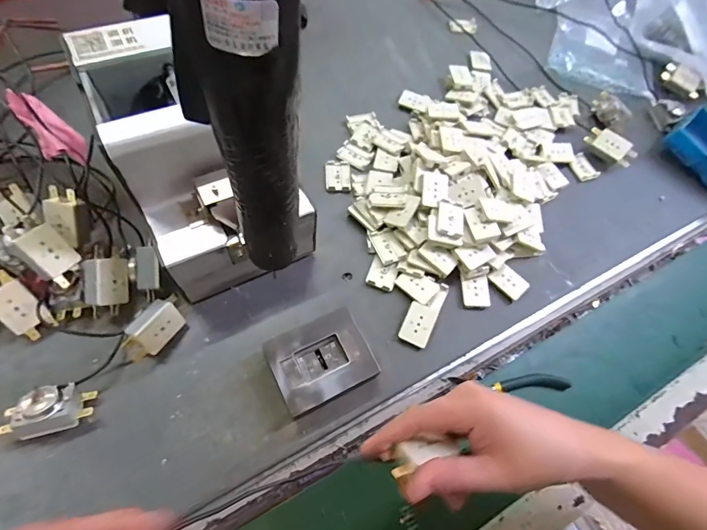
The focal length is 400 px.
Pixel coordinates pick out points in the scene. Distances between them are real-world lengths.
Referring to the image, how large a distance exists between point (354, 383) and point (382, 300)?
0.298 ft

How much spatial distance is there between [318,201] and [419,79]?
23.8cm

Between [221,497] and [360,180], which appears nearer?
[221,497]

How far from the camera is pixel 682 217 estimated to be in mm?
471

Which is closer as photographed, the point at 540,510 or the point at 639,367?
the point at 540,510

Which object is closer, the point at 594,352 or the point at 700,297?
the point at 594,352

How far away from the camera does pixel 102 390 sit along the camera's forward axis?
0.32 metres

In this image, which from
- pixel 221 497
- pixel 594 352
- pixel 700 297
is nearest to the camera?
pixel 221 497

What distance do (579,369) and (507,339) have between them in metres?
0.08

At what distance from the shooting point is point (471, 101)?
49.7 cm

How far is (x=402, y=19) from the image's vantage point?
575 millimetres

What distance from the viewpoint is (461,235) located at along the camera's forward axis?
1.276 feet

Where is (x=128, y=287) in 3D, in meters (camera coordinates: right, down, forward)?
(-0.196, 0.019, 0.349)

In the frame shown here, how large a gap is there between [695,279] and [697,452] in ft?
1.89

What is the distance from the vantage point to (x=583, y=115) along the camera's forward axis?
0.53 meters

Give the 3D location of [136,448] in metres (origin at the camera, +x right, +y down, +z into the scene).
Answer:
(-0.167, 0.141, 0.311)

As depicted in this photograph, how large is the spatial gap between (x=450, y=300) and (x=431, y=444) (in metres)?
0.16

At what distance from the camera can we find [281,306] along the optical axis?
1.242ft

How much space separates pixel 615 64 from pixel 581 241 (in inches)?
13.12

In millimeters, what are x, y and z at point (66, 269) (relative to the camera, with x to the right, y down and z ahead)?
(-234, 3, 329)

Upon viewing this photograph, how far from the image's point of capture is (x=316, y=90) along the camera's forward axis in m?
0.49

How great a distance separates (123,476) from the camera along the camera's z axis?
301 mm

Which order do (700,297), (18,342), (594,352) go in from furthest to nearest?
(700,297), (594,352), (18,342)
